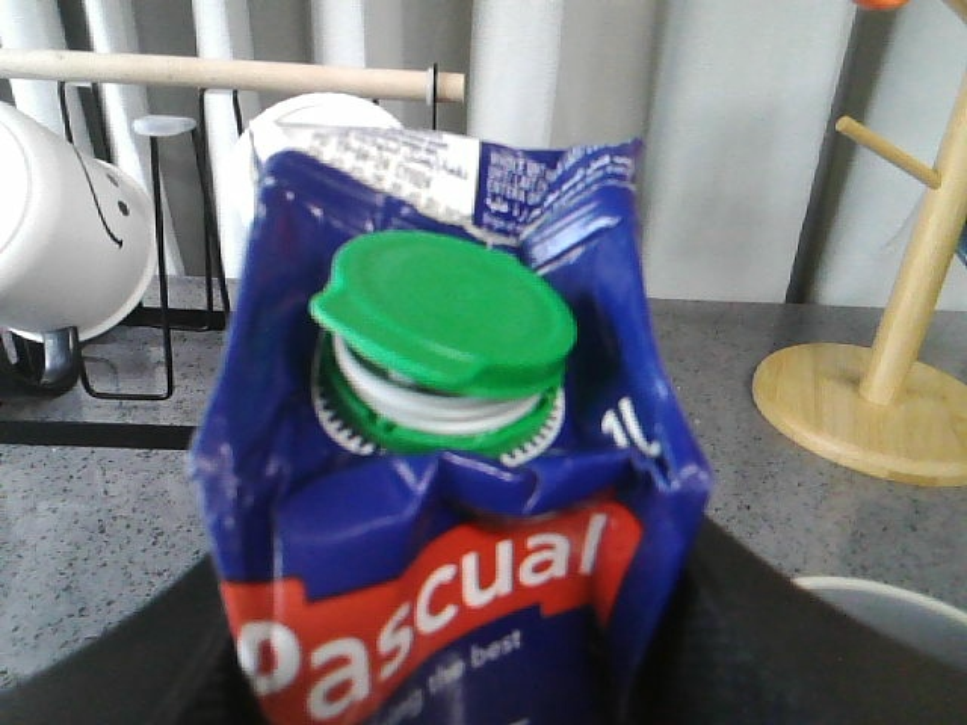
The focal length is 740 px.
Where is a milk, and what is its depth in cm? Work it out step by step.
Pixel: (454, 499)
Opposite edges: (201, 422), (688, 422)
Size in pixels = 688 - 201 = 487 px
Actual size: about 4.6 cm
Distance = focal length * actual size / size in pixels = 740 * 4.6 / 487 = 7.0 cm
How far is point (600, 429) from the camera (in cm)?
8.1
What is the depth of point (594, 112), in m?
0.52
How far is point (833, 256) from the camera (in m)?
0.53
